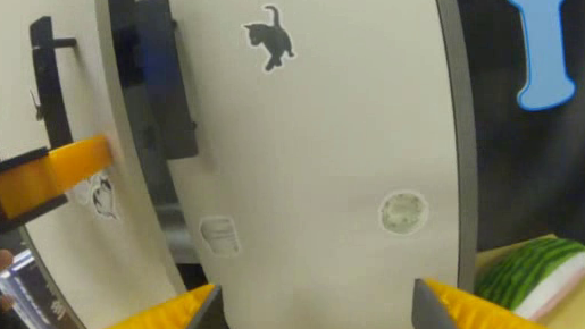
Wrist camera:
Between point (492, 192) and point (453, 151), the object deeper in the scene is point (492, 192).
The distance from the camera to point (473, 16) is 55 cm.
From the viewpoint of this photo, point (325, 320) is 36 cm away.
